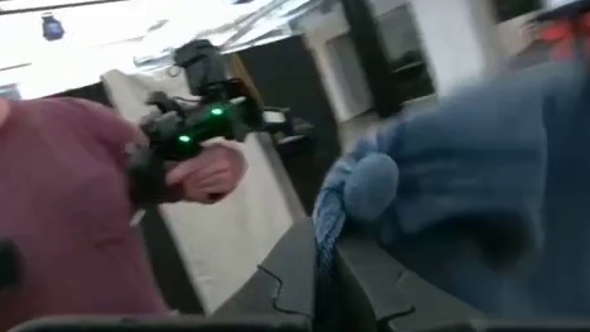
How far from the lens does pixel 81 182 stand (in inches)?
26.22

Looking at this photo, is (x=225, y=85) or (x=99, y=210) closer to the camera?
(x=225, y=85)

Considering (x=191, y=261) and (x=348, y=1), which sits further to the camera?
(x=191, y=261)

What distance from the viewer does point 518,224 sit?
0.118m

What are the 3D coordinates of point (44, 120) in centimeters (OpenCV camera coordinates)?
(-44.8, -8.1, 70.4)

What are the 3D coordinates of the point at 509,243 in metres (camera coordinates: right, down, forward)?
(0.062, 0.022, 0.120)

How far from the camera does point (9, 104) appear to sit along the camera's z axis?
26.96 inches

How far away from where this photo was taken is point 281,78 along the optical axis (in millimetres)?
3035

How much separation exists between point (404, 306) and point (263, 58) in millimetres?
3013

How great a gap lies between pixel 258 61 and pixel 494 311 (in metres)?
2.933

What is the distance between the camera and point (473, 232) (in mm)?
118

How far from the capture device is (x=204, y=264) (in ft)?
7.552

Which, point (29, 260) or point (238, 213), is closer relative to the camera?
point (29, 260)

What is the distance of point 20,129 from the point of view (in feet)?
2.200

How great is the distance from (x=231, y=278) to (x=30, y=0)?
2.103 meters

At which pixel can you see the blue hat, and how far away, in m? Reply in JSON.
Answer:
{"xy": [340, 205], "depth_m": 0.101}

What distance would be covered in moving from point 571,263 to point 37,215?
68.7 centimetres

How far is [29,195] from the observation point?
2.028 feet
